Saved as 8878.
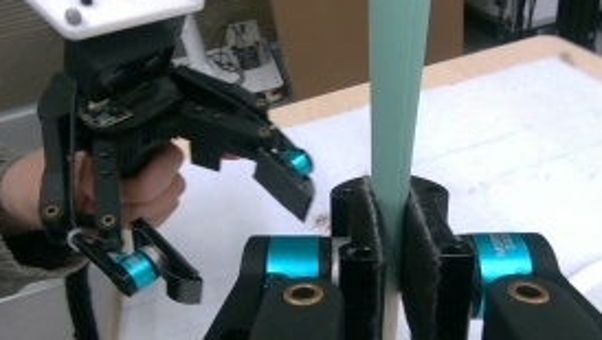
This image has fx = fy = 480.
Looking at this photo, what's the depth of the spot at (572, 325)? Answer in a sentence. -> The spot at (572, 325) lies at roughly 5.9cm from the camera.
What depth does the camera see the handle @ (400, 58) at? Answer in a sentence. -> The handle @ (400, 58) sits 8.3cm from the camera.
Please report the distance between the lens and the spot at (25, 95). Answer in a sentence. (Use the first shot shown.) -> The spot at (25, 95) is at a depth of 254.1cm.
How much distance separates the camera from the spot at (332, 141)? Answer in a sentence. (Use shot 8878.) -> From where the picture was taken, the spot at (332, 141) is about 50.2cm away.
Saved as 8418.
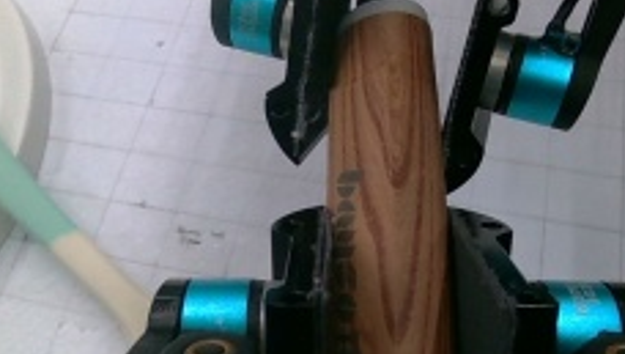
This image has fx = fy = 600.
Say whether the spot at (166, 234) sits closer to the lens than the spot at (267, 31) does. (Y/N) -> N
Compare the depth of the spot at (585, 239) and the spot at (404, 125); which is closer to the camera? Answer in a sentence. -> Of the two, the spot at (585, 239) and the spot at (404, 125), the one nearest the camera is the spot at (404, 125).
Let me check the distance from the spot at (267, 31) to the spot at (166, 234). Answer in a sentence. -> Between the spot at (267, 31) and the spot at (166, 234), the distance is 10.0cm.
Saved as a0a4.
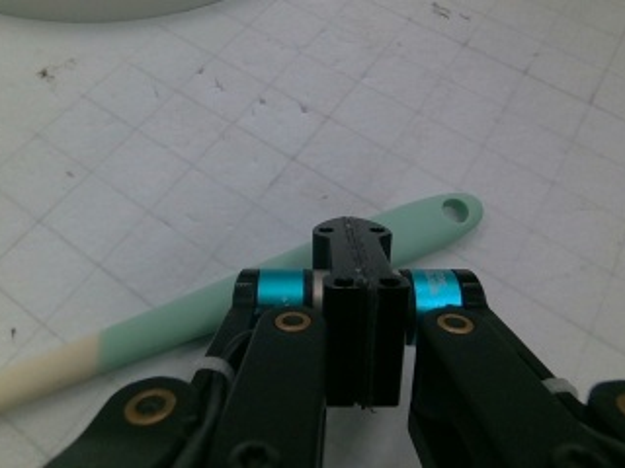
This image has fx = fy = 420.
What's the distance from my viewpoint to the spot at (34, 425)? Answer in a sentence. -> The distance between the lens and the spot at (34, 425) is 9.6cm.
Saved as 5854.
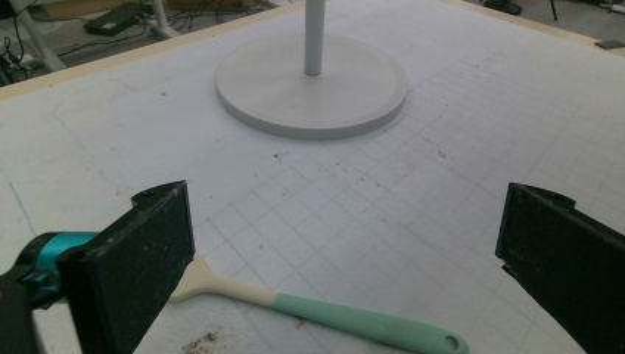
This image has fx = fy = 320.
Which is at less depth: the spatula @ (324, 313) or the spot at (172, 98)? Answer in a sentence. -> Comparing the spatula @ (324, 313) and the spot at (172, 98), the smaller distance from the camera belongs to the spatula @ (324, 313).
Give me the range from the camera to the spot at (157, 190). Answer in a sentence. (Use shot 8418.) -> In camera coordinates, the spot at (157, 190) has a depth of 20.4cm.
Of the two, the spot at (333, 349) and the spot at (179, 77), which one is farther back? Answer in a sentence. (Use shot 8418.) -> Ranking the spot at (333, 349) and the spot at (179, 77) by depth, the farther comes out as the spot at (179, 77).
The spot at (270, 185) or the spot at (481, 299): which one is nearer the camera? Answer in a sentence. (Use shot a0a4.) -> Between the spot at (270, 185) and the spot at (481, 299), the one closer to the camera is the spot at (481, 299).
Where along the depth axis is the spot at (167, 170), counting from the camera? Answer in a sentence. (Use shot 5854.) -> The range from the camera to the spot at (167, 170) is 25.7cm.
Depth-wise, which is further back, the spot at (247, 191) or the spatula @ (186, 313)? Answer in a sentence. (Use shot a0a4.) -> Looking at the spot at (247, 191) and the spatula @ (186, 313), the one further back is the spot at (247, 191).
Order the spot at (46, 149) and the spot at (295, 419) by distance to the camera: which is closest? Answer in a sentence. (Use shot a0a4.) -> Comparing the spot at (46, 149) and the spot at (295, 419), the smaller distance from the camera belongs to the spot at (295, 419).
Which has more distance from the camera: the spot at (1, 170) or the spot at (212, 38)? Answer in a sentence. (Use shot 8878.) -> Seen from the camera, of the spot at (212, 38) and the spot at (1, 170) the further one is the spot at (212, 38).
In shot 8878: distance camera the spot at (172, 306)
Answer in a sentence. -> In camera coordinates, the spot at (172, 306) has a depth of 35.6cm.
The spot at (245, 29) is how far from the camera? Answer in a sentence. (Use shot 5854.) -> The z-distance from the camera to the spot at (245, 29) is 45.7cm.
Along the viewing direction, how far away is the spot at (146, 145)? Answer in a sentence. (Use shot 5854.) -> The spot at (146, 145) lies at roughly 27.6cm from the camera.
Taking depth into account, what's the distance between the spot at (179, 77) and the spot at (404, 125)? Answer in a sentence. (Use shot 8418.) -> A string stretched from the spot at (179, 77) to the spot at (404, 125) would measure 15.6cm.
